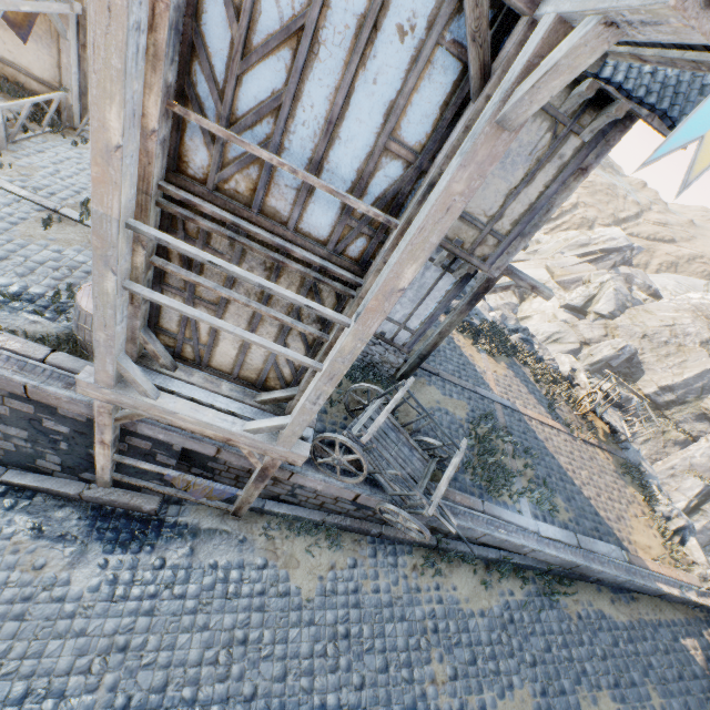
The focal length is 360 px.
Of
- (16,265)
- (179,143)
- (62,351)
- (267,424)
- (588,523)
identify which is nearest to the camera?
(179,143)

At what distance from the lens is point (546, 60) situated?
2188mm

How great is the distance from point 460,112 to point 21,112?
13.1 m

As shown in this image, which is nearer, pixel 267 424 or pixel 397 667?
pixel 267 424

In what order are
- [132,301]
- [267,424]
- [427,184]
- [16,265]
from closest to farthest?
[427,184]
[132,301]
[267,424]
[16,265]

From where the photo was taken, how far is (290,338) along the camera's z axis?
5.50m

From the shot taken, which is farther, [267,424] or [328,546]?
[328,546]

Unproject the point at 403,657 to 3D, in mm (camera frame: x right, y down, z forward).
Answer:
(978, 6124, 7191)

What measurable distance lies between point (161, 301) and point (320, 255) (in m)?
1.94

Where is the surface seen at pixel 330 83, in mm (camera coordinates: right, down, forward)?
(-234, -2538, 3322)

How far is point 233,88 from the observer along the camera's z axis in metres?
3.38

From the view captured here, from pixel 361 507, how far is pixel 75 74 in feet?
45.5

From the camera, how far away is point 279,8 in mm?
3008

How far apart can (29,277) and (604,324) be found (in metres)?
38.4

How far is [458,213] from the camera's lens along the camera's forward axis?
10.0 ft

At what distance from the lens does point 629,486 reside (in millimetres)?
11945

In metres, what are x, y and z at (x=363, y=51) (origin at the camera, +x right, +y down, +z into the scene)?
(0.07, -2.67, 3.12)

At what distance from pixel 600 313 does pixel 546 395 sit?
25477 millimetres

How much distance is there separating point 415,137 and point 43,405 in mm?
7288

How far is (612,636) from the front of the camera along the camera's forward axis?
8.69 m

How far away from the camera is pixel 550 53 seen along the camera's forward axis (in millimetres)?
2168

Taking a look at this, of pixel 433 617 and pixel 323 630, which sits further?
pixel 433 617

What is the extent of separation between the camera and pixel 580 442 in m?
12.4
